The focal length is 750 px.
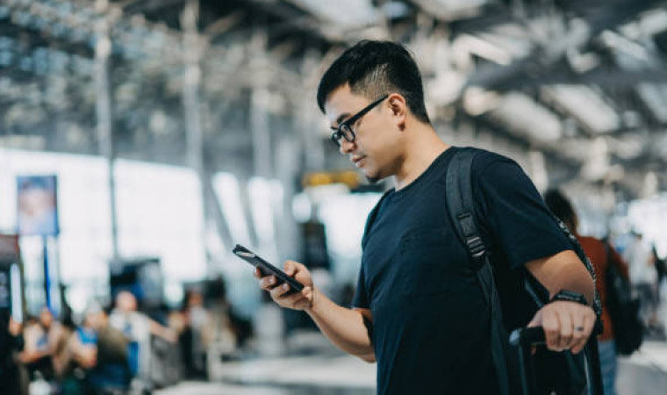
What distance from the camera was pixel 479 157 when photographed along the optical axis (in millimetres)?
1621

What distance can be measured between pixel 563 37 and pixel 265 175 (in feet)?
23.7

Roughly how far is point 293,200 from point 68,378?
10135mm

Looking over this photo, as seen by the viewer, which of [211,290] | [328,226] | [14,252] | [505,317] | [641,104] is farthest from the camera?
[641,104]

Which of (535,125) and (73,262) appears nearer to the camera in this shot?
(73,262)

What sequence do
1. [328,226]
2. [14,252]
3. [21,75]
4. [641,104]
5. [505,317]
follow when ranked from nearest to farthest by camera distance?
1. [505,317]
2. [14,252]
3. [21,75]
4. [328,226]
5. [641,104]

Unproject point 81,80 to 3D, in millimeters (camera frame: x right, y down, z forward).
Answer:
(-3913, -1817, 11578)

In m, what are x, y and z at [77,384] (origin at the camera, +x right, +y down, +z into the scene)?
(-2.67, 1.95, 7.79)

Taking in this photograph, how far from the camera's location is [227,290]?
1461 centimetres

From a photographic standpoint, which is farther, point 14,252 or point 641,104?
point 641,104

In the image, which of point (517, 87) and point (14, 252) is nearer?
point (14, 252)

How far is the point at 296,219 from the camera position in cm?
1792

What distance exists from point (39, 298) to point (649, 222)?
2503 centimetres

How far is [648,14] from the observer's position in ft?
56.9

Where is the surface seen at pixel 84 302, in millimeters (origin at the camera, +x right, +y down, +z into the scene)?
(-3632, 1531, 10898)

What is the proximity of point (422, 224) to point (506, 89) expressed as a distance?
59.2ft

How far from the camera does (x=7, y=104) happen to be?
32.4 feet

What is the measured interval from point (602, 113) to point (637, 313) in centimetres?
2888

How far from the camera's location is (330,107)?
187 centimetres

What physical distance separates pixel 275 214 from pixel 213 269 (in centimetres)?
359

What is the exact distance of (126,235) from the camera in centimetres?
1220

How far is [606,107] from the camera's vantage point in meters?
29.6

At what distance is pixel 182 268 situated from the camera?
13.7 m
